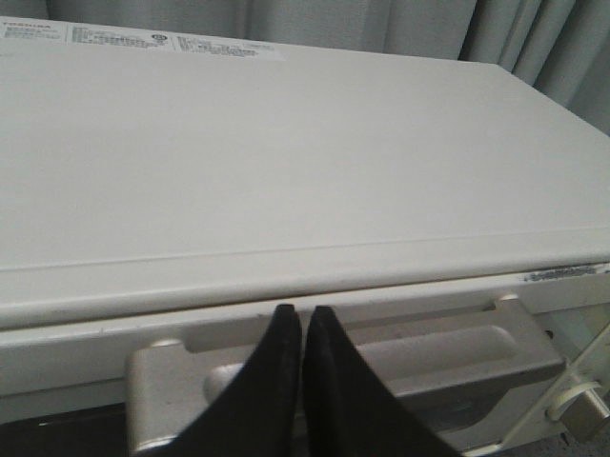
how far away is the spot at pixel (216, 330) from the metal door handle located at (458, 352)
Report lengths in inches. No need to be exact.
3
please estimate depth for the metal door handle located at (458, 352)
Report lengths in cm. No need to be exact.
14
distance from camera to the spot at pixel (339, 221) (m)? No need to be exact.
0.15
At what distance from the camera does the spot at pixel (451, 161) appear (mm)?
212
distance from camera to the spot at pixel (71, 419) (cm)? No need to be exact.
12
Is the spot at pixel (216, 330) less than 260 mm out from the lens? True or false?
True
